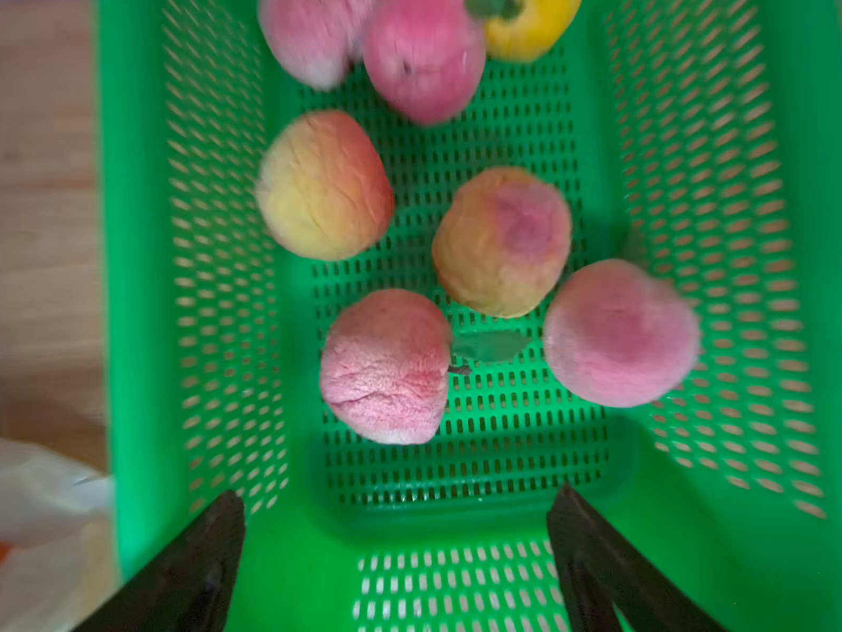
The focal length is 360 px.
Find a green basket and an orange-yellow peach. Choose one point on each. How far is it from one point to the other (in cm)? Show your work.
Green basket: pixel (683, 118), depth: about 17.4 cm
Orange-yellow peach: pixel (326, 201), depth: about 16.1 cm
Gap across the image: about 17.8 cm
Depth gap = 17.4 - 16.1 = 1.3 cm
Distance = sqrt(gap across the image^2 + depth gap^2) = sqrt(17.8^2 + 1.3^2) = 17.8 cm
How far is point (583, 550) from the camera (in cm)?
7.9
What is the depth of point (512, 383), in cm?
21.6
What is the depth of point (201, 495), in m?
0.139
